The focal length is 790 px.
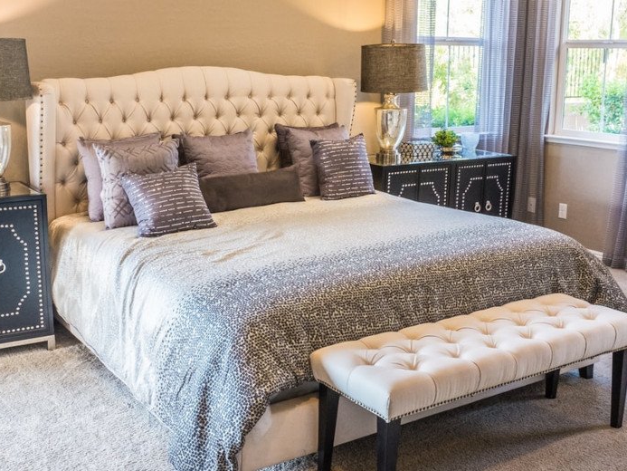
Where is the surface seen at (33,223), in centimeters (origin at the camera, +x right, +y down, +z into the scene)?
(-131, -6, 362)

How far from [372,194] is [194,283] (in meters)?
1.92

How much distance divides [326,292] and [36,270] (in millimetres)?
1635

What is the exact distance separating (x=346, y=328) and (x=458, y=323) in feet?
1.43

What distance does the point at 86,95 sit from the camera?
3975 mm

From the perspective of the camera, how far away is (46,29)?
13.1 feet

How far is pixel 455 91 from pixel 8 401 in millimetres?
3733

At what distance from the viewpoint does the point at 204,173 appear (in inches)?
160

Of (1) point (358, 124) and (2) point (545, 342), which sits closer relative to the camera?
(2) point (545, 342)

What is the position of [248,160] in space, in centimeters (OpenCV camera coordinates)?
(-35, -40, 424)

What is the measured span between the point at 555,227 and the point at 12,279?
383 centimetres

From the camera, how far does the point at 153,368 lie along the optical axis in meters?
2.85

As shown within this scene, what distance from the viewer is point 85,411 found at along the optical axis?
10.2ft

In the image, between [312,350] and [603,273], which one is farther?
[603,273]

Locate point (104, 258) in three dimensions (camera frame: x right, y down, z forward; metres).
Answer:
(-0.90, 0.10, 3.35)

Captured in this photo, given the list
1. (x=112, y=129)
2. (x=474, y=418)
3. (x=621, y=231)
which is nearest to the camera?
(x=474, y=418)

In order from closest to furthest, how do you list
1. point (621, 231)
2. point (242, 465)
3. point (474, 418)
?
point (242, 465), point (474, 418), point (621, 231)

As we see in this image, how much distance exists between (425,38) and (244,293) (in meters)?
3.11

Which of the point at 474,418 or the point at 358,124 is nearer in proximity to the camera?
the point at 474,418

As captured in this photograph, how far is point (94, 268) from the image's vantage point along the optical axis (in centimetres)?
341

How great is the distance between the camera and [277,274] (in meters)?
2.87

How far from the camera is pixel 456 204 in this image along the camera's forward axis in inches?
207

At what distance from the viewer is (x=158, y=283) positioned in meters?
2.93
